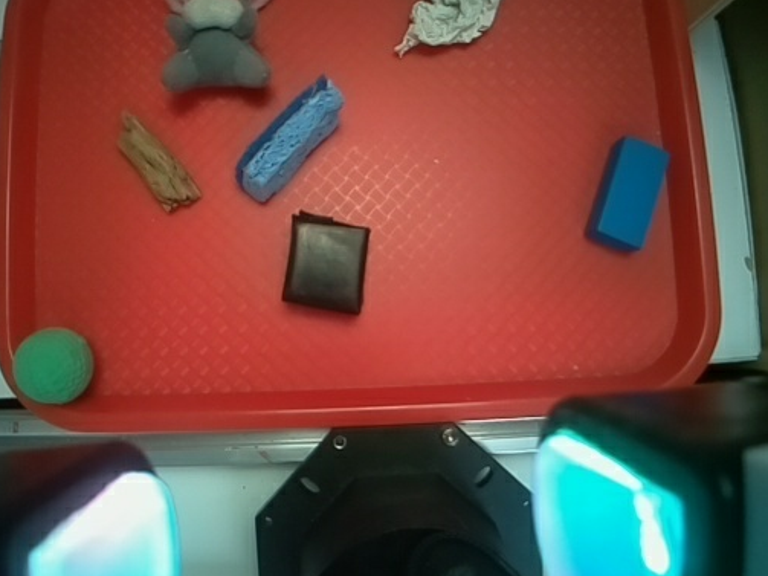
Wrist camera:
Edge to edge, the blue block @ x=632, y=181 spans 3 centimeters.
